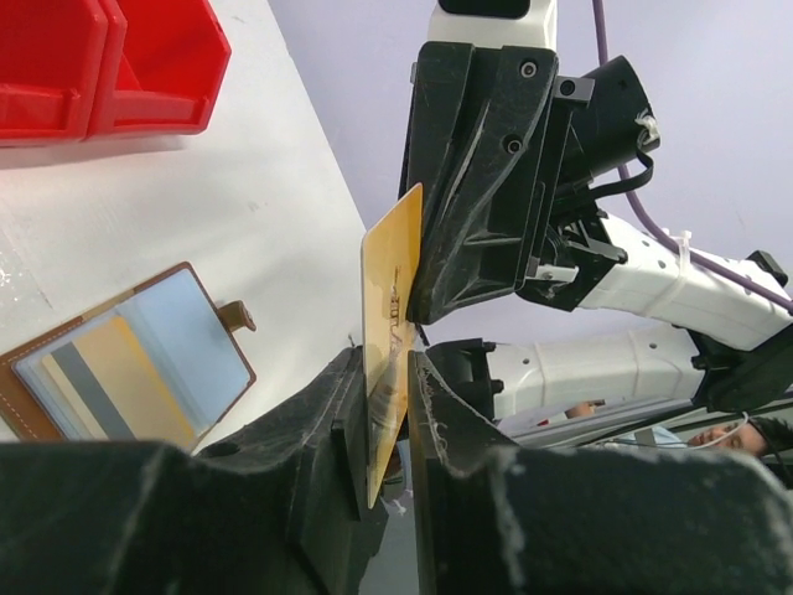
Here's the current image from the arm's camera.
Q: Would turning the camera left swing it away from or toward the card holder at column 150, row 366?
A: toward
Q: Would the card holder at column 150, row 366 get closer to the centre if the camera's view shifted left?
A: yes
